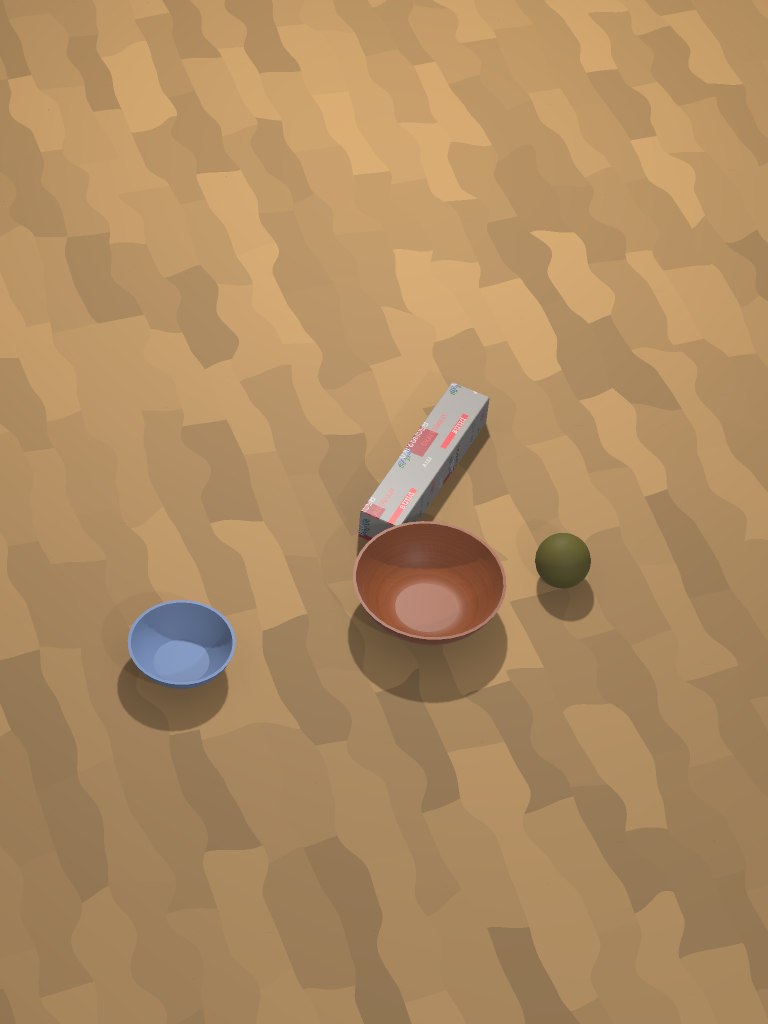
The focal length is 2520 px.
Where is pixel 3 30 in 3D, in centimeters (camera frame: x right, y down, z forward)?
(-47.0, -59.4, 310.8)

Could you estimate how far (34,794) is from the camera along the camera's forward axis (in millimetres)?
2365

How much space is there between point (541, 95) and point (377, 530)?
30.14 inches

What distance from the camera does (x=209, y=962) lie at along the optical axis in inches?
88.88

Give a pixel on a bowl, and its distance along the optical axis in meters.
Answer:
(181, 643), 2.489 meters

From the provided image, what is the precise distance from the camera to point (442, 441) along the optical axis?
2.643 metres

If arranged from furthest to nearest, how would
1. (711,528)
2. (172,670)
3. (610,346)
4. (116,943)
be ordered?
(610,346), (711,528), (172,670), (116,943)

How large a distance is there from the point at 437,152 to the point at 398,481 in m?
0.573

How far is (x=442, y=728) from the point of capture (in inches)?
96.33

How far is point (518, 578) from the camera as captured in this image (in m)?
2.579

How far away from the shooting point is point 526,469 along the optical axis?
8.793 ft

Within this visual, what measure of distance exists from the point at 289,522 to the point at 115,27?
2.743 feet

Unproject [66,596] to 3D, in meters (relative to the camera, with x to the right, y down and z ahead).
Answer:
(-0.318, 0.085, 2.524)

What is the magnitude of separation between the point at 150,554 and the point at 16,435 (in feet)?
0.714

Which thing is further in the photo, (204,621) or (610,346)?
(610,346)

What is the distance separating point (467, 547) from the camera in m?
2.555

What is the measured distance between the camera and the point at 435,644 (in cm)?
247.4

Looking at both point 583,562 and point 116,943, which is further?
point 583,562
